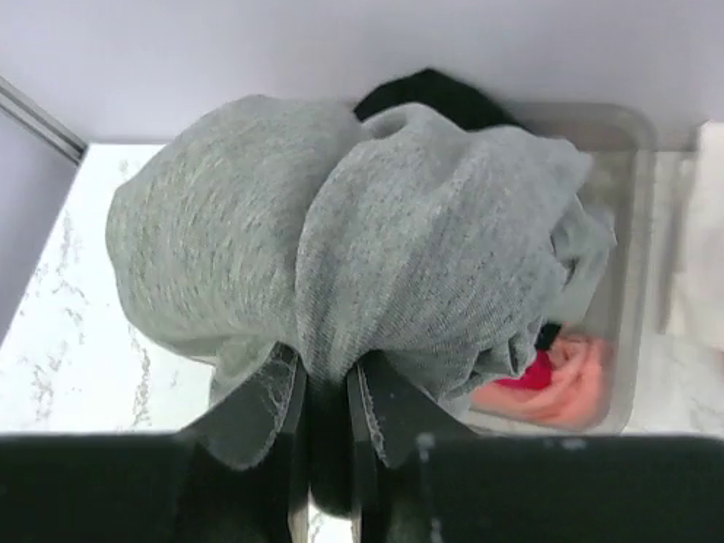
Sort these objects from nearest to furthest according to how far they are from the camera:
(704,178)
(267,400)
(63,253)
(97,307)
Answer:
(267,400) → (704,178) → (97,307) → (63,253)

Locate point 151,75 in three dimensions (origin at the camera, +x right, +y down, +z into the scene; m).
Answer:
(-0.250, -0.232, 0.654)

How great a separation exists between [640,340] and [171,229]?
0.491m

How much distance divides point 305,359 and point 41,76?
0.777 metres

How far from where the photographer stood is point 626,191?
572 mm

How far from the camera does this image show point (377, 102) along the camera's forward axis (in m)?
0.587

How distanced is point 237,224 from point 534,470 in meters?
0.100

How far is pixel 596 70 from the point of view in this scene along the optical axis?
0.499 m

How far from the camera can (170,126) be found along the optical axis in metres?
0.765

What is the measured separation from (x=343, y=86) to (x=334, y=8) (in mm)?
114

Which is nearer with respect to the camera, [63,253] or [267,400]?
[267,400]

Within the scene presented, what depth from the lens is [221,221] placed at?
128mm

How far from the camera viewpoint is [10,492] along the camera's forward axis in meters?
0.031

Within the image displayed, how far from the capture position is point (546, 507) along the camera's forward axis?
0.034 m

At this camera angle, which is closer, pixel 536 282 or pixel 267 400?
pixel 267 400

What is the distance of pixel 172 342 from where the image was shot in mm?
145

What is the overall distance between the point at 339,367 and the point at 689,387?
0.484 meters

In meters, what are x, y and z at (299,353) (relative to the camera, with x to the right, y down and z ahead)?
(-0.013, 0.017, 0.116)

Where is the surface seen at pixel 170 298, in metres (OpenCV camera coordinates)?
(-0.046, 0.006, 0.136)

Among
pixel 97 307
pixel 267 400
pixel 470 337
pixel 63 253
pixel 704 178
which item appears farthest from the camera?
pixel 63 253

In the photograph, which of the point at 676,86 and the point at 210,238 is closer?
the point at 210,238

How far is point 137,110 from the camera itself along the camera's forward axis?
2.430 feet

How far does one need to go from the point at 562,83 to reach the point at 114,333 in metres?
0.583
